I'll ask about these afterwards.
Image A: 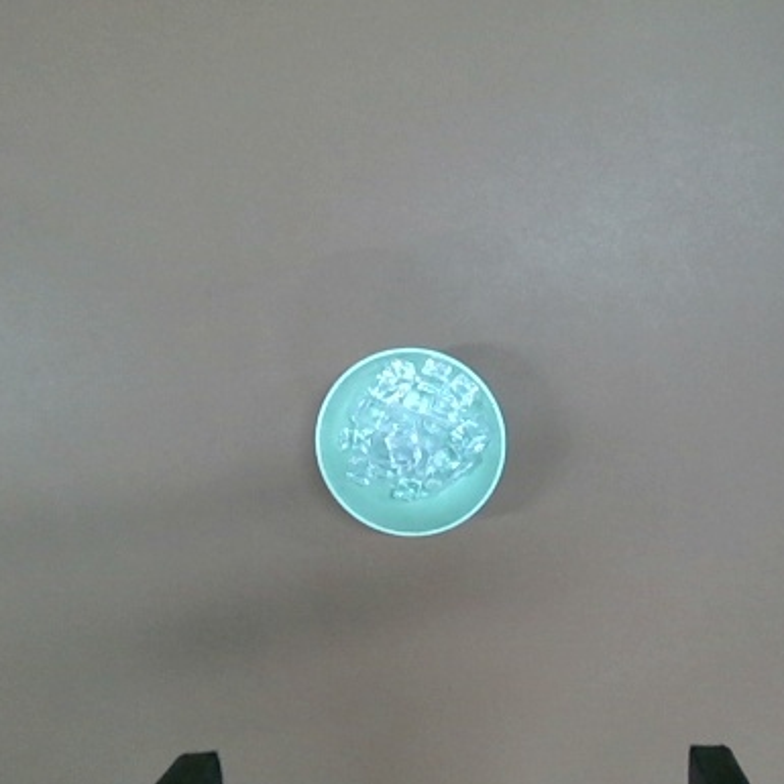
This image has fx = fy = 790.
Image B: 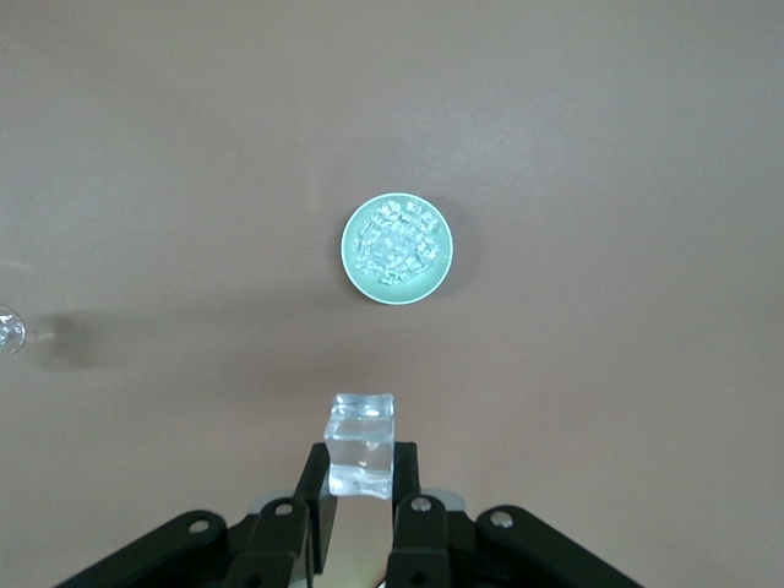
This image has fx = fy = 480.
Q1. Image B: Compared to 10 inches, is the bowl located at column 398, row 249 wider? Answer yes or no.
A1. no

